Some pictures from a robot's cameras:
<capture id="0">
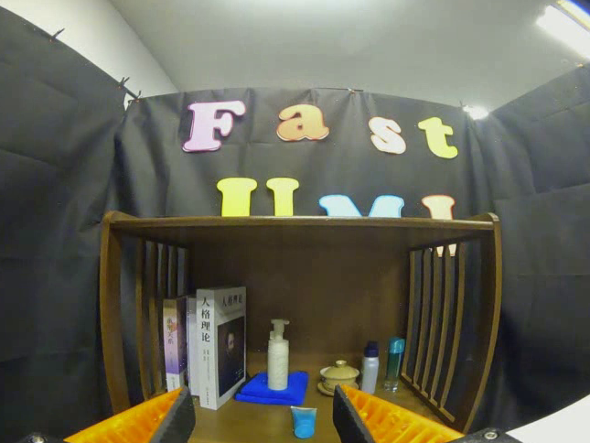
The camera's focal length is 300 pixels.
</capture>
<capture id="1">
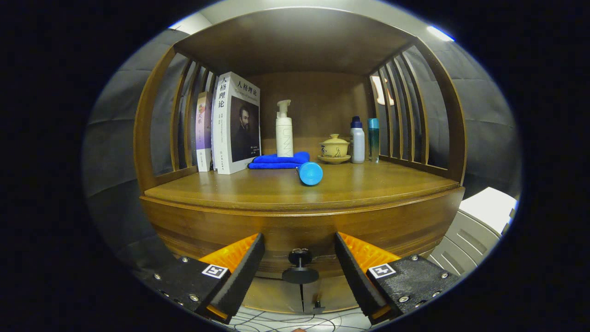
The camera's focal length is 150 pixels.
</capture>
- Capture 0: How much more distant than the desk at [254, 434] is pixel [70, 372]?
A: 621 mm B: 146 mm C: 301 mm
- C
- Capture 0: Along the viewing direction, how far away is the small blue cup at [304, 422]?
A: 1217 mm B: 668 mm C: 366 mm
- C
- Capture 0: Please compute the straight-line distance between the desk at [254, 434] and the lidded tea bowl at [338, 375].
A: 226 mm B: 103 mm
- A
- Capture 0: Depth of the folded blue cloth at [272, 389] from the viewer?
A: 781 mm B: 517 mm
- B
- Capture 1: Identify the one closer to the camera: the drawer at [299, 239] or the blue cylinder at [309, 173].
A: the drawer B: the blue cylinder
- A
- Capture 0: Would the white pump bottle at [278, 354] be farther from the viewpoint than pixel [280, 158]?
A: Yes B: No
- B
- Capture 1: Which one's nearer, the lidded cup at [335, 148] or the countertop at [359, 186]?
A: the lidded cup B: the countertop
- B
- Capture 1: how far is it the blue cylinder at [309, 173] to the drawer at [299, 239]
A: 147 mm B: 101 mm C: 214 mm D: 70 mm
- B
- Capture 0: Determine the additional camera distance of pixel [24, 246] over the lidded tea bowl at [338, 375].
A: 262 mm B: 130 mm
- B
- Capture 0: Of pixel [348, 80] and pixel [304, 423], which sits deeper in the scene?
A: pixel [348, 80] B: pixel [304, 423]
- A
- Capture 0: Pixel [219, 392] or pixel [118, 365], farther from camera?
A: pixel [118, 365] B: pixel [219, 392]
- B
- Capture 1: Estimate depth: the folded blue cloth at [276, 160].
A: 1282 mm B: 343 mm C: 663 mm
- B
